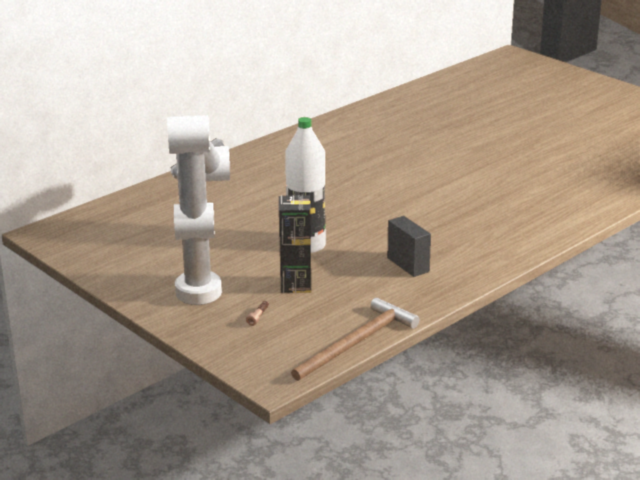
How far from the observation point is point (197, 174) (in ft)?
8.522

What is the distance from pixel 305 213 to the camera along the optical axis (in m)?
2.680

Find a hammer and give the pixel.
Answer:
(357, 336)

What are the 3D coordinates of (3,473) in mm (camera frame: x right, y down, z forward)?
(-790, 583, 3209)

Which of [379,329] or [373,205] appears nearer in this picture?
[379,329]

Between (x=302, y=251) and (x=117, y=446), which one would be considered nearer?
(x=302, y=251)

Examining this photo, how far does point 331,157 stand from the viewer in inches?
132.86

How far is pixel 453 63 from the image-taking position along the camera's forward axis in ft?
12.973

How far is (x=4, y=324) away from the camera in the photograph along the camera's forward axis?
3.816 metres

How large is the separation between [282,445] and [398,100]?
3.498 feet

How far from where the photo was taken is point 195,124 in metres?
2.544

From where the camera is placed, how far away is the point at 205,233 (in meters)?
2.664

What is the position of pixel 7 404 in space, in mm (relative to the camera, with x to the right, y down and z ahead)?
(-842, 443, 3464)

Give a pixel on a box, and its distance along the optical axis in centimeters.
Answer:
[409, 246], 280.8 centimeters

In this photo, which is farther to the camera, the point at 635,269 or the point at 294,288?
the point at 635,269

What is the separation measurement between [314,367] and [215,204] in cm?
76.6

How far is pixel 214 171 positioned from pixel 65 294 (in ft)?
2.261

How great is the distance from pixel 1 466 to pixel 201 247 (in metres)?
0.954

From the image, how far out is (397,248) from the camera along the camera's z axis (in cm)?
285.3
